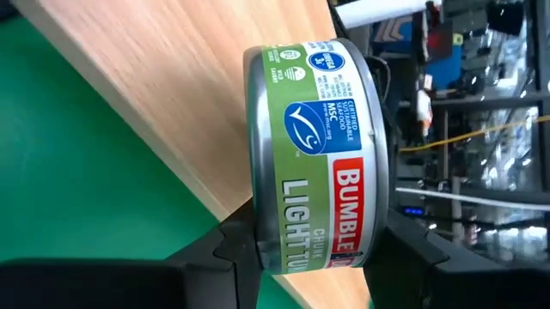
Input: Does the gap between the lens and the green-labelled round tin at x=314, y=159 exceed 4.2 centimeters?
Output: Yes.
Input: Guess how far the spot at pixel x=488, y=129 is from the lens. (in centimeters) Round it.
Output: 309 centimeters.
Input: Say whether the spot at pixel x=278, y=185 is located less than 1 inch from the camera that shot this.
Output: No.
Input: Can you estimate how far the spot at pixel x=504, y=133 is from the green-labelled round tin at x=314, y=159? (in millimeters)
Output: Somewhere around 3860 millimeters.
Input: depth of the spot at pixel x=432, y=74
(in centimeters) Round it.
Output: Roughly 248 centimeters.
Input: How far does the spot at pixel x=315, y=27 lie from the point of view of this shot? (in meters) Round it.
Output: Its depth is about 0.21 meters.
